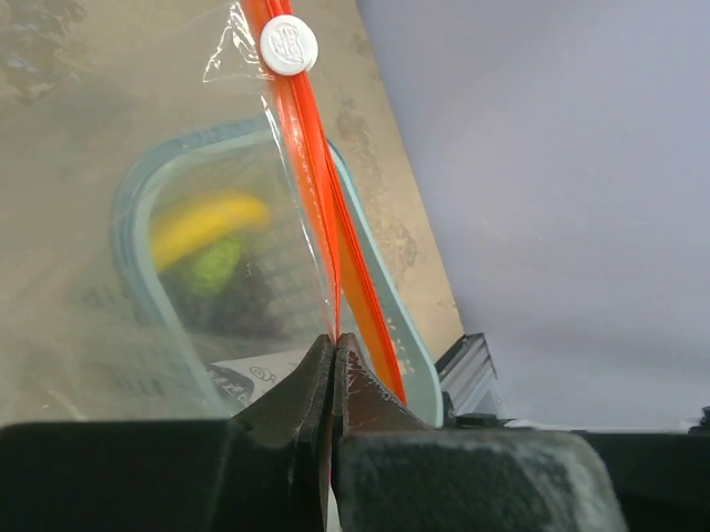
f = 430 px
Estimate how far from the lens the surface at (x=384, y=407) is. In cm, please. about 8.4 cm
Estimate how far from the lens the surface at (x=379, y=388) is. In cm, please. about 9.4 cm
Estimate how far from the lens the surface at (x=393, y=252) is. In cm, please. about 69.0 cm
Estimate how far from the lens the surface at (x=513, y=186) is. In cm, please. about 74.5 cm
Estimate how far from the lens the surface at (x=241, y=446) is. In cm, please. about 3.8 cm
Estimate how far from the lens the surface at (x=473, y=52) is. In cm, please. about 72.4 cm
